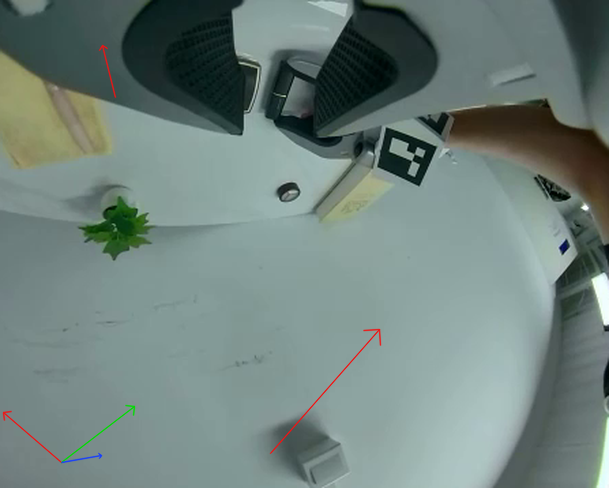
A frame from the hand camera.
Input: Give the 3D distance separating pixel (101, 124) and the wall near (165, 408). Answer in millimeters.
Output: About 473 mm
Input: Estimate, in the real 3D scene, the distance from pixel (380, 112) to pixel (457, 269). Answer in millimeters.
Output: About 960 mm
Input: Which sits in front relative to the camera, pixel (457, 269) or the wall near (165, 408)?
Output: The wall near (165, 408)
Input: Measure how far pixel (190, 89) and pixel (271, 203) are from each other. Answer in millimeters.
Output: About 427 mm
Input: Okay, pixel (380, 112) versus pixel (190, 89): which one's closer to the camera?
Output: Pixel (190, 89)
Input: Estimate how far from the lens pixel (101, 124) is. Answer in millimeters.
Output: About 150 mm
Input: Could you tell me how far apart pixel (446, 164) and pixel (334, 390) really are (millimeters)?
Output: About 1574 mm
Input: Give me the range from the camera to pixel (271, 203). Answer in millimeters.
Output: About 476 mm
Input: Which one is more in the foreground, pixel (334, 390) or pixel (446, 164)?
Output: Pixel (334, 390)
